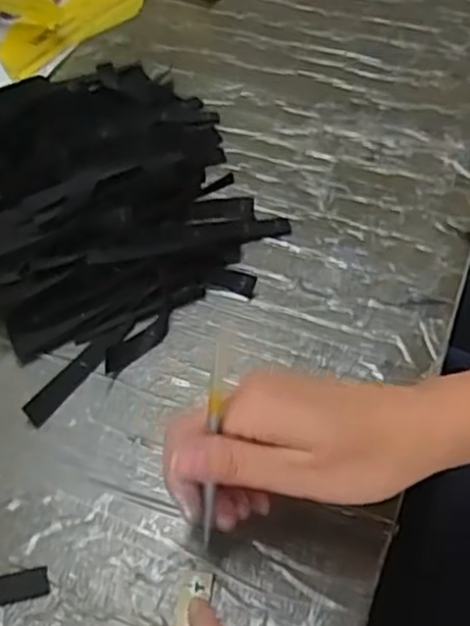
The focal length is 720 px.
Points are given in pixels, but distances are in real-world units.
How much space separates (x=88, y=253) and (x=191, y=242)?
0.071 metres

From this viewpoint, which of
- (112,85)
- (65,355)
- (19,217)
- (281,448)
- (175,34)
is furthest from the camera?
(175,34)

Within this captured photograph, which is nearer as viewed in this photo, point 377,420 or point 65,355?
point 377,420

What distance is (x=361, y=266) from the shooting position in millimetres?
489

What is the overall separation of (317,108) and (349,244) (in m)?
0.142

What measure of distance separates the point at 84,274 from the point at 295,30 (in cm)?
32.1

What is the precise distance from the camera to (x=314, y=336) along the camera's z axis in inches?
18.03

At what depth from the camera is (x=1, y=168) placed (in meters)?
0.518

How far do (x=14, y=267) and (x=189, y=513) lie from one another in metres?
0.214

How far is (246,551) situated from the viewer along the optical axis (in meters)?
0.385

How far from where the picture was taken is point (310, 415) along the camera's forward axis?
1.067 feet

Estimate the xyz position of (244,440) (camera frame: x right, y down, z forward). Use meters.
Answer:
(0.004, 0.057, 0.327)

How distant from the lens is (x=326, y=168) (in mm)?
543

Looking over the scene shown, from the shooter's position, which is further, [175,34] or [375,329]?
[175,34]

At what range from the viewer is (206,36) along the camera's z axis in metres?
0.636

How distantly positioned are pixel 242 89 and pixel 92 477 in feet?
1.138

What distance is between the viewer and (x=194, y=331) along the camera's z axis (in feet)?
1.519

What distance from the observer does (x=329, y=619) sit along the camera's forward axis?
365 millimetres

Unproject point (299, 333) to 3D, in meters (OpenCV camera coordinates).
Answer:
(0.040, 0.013, 0.459)

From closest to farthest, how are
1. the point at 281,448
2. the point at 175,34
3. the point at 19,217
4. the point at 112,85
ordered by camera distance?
the point at 281,448 → the point at 19,217 → the point at 112,85 → the point at 175,34

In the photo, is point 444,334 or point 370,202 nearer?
point 444,334

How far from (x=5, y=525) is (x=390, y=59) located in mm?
474

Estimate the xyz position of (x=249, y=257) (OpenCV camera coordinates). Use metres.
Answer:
(0.009, -0.038, 0.496)
